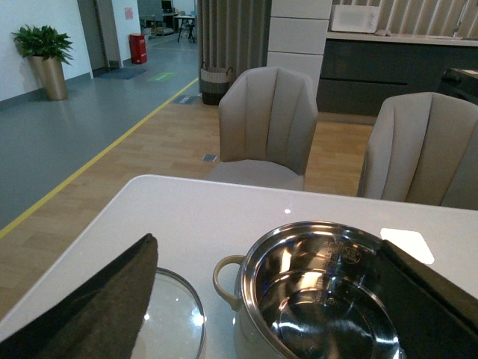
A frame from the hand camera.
The pot seen at (304, 301) within 90 cm of the fingers' ends?
Answer: yes
